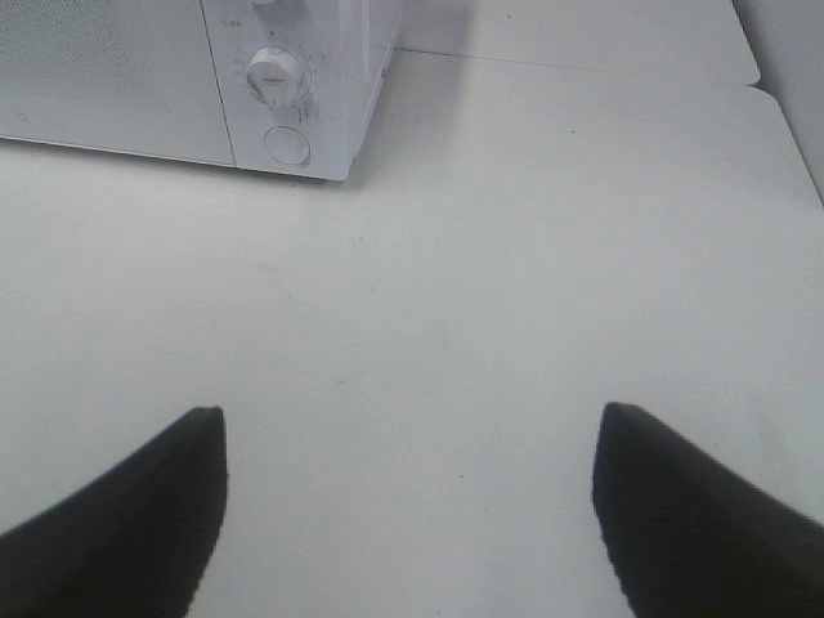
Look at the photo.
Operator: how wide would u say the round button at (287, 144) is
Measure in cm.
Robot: 3.4 centimetres
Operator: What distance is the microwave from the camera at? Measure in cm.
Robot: 44.6 centimetres
